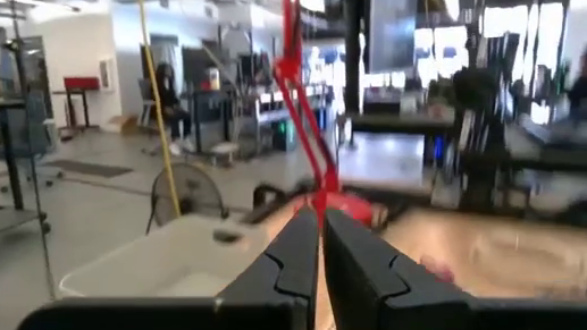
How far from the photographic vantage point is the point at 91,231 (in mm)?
2551

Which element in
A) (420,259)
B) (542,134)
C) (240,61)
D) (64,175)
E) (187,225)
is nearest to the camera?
(187,225)

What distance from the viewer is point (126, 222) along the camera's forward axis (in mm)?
2729

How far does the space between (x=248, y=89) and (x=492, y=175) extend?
4058mm

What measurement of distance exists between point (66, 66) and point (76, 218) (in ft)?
9.200

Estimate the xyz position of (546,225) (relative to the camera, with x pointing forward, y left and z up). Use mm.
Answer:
(660, -447, -106)

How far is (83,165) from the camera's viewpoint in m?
4.276

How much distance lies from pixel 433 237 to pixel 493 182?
192 millimetres

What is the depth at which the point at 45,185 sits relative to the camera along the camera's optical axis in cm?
359.0

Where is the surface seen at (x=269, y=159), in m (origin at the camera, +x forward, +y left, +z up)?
(4.574, 0.301, 0.072)

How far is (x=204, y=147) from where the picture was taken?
14.801 ft

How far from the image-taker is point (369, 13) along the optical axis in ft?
2.822

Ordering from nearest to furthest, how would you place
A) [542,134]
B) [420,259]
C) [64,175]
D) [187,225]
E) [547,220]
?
[187,225] → [420,259] → [547,220] → [542,134] → [64,175]

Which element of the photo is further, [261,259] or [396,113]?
[396,113]

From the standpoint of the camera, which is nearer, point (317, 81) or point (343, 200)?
point (343, 200)

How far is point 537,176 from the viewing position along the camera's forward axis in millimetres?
949

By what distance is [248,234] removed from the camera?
0.459 metres

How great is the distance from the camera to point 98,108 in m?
4.797

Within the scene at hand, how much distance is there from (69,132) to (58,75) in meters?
0.762

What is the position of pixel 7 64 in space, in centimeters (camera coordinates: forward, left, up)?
(253.7, 205.7, 72.5)

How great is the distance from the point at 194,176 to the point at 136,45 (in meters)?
3.170

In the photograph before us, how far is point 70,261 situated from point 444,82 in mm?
2336

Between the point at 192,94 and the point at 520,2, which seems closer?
the point at 520,2
